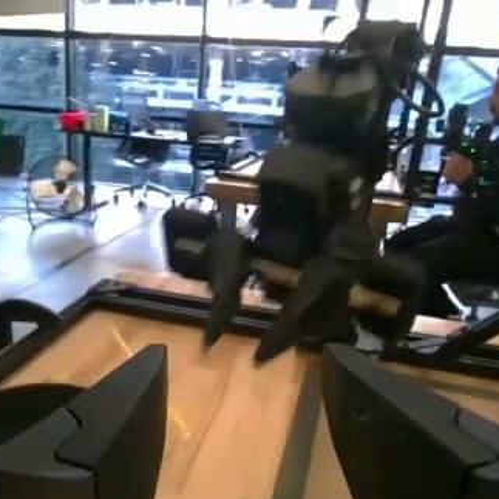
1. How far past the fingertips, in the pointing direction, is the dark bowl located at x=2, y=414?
about 10.7 inches
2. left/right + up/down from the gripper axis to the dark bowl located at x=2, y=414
left by 7.3 inches, down by 7.9 inches
